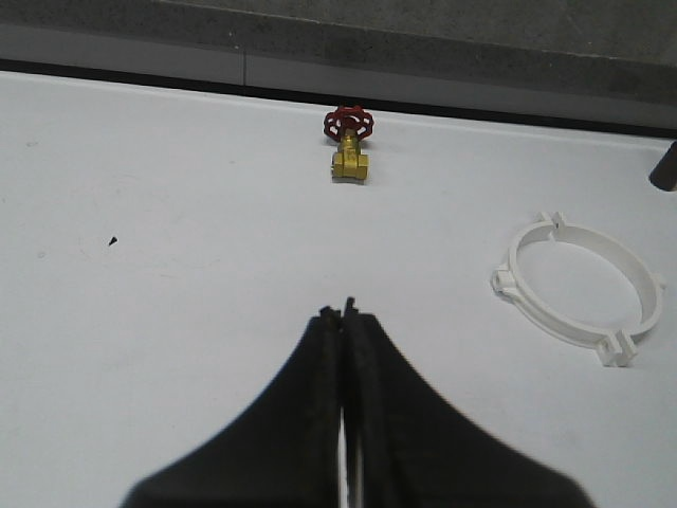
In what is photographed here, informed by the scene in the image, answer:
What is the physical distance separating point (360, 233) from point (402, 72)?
0.706ft

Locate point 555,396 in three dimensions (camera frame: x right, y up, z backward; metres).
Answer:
(0.157, -0.120, -0.378)

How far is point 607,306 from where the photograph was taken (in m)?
0.447

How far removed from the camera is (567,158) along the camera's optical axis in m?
0.587

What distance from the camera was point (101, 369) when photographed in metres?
0.346

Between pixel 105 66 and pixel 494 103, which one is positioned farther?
pixel 494 103

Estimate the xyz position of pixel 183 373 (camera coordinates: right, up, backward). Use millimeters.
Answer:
(-105, -96, -352)

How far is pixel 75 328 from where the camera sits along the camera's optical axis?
363 mm

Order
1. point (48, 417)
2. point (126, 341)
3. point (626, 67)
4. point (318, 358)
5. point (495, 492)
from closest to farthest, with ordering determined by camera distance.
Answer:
point (495, 492)
point (318, 358)
point (48, 417)
point (126, 341)
point (626, 67)

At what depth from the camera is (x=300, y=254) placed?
0.439 m

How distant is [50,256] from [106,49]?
0.843ft

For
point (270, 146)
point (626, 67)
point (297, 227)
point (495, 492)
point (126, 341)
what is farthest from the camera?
point (626, 67)

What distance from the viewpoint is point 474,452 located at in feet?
0.220

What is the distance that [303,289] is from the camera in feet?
1.358

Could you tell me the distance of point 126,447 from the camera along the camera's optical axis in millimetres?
316

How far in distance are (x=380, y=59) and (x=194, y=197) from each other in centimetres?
25.3

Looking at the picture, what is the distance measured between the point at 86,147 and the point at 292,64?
0.742ft

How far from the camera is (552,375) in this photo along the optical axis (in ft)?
1.283

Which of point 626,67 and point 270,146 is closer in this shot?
point 270,146

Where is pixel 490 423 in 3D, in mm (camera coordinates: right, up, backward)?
(103, -132, -357)

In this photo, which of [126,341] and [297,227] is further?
[297,227]

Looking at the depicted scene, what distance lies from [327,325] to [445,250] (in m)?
0.361

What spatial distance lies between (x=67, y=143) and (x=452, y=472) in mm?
520
